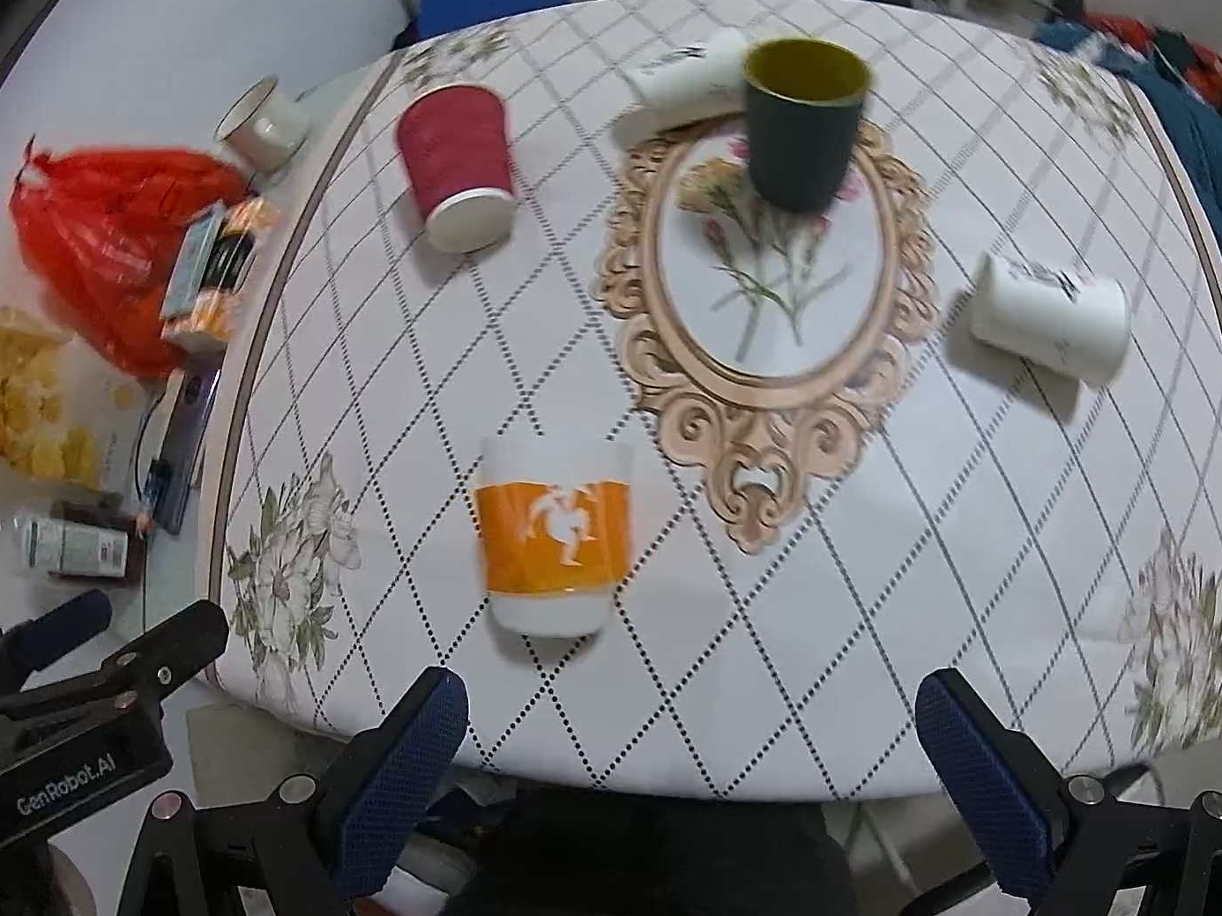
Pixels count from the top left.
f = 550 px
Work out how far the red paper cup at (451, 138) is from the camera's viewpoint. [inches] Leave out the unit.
10.6
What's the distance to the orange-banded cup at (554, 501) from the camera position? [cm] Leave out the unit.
22.7
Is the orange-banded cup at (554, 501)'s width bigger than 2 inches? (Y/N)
Y
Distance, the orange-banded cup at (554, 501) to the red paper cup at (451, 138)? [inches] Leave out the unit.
10.4
